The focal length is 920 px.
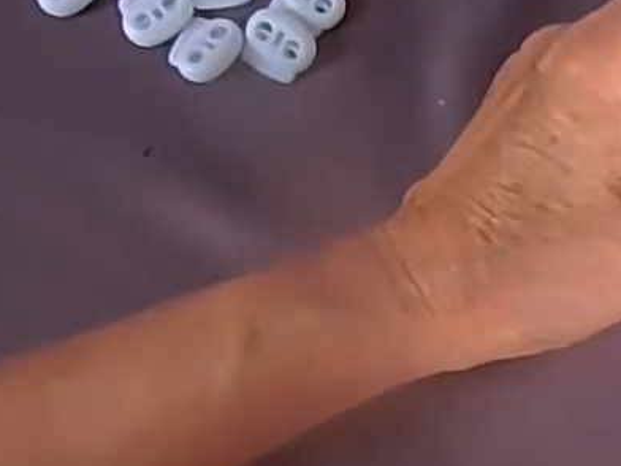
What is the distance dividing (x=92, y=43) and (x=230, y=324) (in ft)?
0.36

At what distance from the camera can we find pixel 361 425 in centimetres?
26.1

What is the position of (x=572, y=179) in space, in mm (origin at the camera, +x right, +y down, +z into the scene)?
(60, -12, 206)

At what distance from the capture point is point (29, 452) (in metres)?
0.22

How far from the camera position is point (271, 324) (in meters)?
0.22

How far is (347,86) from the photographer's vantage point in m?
0.28

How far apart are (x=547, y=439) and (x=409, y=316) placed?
7.2cm

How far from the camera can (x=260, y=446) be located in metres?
0.23

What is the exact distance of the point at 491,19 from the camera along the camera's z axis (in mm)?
275

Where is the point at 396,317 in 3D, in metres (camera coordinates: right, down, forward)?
(0.021, 0.020, 0.219)

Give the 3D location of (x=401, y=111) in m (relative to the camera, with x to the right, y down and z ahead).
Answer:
(0.028, -0.037, 0.276)

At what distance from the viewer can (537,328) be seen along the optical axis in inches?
8.56

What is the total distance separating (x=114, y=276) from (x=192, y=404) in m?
0.07

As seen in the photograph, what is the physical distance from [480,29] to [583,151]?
0.270ft

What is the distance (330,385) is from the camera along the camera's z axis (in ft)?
0.74

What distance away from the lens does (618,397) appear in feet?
0.85

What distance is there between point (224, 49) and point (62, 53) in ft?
0.16
